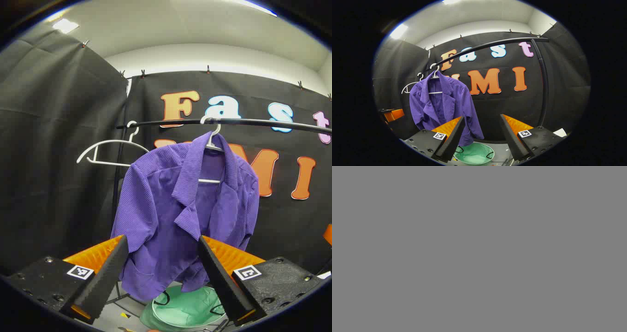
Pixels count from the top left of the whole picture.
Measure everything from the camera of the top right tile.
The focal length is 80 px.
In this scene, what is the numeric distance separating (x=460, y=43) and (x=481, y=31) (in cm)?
43.3

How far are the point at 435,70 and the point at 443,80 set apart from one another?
0.10 meters

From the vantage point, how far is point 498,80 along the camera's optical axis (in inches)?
32.75

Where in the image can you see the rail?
(492,43)

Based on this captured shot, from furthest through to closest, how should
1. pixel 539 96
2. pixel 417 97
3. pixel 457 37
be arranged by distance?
pixel 457 37 > pixel 539 96 > pixel 417 97

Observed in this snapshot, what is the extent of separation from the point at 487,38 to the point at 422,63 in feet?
3.54

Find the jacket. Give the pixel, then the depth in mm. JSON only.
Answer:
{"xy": [440, 108], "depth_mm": 404}

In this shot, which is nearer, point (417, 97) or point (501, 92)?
point (417, 97)

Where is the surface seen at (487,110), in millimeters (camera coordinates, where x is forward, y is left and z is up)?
(865, -92, -356)

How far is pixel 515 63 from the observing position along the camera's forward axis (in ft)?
2.62

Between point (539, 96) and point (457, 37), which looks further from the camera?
point (457, 37)

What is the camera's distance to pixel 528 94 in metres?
0.77

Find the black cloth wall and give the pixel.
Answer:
(562, 80)

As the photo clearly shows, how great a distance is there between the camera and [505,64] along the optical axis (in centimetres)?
82.1

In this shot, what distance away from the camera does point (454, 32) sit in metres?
0.92

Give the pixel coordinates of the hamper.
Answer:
(473,153)

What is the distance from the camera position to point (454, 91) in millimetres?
416

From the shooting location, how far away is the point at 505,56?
0.82m

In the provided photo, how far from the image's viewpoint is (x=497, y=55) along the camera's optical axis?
84.2 cm

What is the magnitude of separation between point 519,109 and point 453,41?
4.729ft

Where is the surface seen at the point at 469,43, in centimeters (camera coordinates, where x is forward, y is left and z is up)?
(88.7, 14.3, 66.8)
